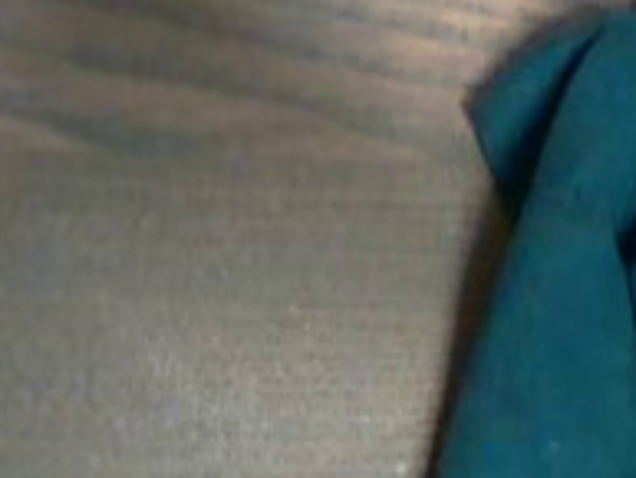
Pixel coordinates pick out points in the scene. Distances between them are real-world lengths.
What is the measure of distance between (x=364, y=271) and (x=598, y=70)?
0.094 metres

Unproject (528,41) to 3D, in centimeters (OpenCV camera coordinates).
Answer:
(6.3, -5.8, 31.7)

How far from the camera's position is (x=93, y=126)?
11.27 inches

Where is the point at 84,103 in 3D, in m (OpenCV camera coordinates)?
(-0.055, -0.032, 0.287)

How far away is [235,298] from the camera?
282mm

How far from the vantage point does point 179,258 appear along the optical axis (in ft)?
0.925

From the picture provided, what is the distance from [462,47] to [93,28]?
0.098m

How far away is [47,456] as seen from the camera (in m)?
0.264

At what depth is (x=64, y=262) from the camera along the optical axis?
0.906 feet

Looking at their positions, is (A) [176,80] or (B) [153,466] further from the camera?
(A) [176,80]

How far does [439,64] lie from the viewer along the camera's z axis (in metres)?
0.310

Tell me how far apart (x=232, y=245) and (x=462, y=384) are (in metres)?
0.070

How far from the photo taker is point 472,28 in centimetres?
31.5

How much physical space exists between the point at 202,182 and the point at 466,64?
3.26 inches

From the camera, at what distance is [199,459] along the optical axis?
0.270m

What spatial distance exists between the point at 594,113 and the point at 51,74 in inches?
5.74

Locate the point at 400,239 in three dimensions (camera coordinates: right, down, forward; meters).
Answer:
(0.023, 0.000, 0.294)

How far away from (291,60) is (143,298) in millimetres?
75

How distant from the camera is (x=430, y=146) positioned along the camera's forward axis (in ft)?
0.994
